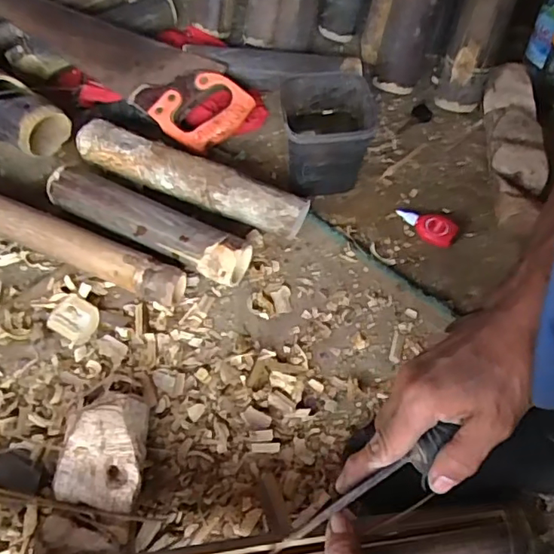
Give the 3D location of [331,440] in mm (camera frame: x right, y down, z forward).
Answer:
(55, 164, 540)

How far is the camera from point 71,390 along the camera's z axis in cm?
55.6

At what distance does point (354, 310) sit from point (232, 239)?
6.45 inches

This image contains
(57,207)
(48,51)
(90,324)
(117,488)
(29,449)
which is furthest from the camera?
(48,51)

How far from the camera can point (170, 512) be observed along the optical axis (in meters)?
0.495

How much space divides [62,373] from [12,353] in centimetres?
6.0

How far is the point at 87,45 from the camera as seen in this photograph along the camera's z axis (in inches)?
29.97

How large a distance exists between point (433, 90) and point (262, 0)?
305mm

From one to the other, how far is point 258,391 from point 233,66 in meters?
0.477

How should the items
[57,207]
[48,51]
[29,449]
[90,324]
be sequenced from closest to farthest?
[29,449] < [90,324] < [57,207] < [48,51]

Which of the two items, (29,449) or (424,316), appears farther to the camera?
(424,316)

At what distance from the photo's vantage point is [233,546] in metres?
0.419

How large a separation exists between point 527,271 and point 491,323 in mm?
51

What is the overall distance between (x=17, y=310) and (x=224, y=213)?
25.9cm

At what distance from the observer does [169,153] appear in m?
0.674

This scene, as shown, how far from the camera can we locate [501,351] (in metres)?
0.360

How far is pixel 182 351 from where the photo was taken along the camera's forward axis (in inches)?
23.11

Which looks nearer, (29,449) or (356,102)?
(29,449)

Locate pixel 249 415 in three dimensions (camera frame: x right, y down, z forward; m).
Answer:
(-0.027, 0.140, 0.546)

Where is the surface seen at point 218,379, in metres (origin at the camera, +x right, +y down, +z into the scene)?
(-0.062, 0.108, 0.570)

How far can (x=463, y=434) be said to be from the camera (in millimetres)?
361

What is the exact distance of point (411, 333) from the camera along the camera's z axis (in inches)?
23.81

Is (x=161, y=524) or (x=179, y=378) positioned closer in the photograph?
(x=161, y=524)
